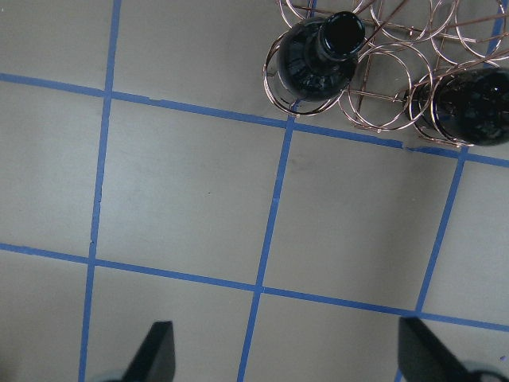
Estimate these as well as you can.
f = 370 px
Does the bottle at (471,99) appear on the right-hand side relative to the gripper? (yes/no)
Yes.

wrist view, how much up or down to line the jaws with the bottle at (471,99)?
Roughly 12.2 centimeters up.

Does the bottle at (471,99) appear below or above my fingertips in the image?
In the image, the bottle at (471,99) is above the fingertips.

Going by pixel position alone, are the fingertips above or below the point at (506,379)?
The fingertips appear above the point at (506,379) in the photo.

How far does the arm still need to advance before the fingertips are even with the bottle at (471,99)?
The bottle at (471,99): 16.4 centimeters.

